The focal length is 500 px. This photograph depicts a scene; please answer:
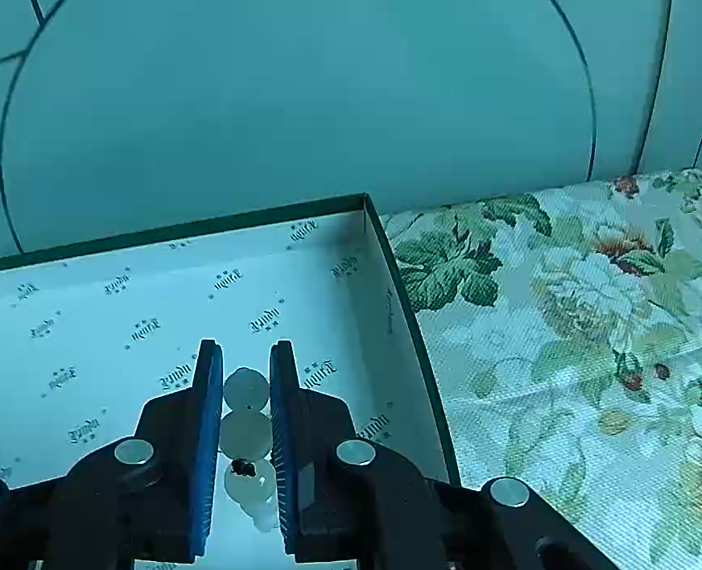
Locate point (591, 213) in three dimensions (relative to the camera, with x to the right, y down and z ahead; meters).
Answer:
(0.176, -0.046, 0.327)

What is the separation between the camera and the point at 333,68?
0.30 meters

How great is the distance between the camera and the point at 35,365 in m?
0.26

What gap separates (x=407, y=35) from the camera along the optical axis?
0.29 meters

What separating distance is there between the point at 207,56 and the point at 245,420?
238 mm

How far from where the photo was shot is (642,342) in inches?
9.93

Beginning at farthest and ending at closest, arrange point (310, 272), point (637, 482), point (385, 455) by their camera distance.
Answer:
point (310, 272) > point (637, 482) > point (385, 455)

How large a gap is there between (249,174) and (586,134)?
27.9cm

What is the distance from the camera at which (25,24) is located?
22.6 cm

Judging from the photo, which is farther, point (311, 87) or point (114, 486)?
point (311, 87)

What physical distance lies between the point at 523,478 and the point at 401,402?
7.2 centimetres

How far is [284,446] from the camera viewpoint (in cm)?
8.7

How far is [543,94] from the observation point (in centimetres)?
33.8

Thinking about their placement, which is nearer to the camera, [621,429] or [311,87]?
[621,429]

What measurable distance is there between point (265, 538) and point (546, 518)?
160mm

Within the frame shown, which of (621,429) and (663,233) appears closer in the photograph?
(621,429)

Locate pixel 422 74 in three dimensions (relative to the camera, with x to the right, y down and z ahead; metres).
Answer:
(0.052, -0.138, 0.310)

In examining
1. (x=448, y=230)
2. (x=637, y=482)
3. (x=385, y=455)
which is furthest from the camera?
(x=448, y=230)

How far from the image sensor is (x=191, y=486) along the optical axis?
7.4cm

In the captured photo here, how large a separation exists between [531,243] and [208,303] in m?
0.21

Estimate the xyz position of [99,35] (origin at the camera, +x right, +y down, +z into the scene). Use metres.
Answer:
(-0.148, -0.152, 0.246)

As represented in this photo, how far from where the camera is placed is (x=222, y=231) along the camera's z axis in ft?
0.96

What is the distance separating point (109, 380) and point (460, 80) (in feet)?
0.97
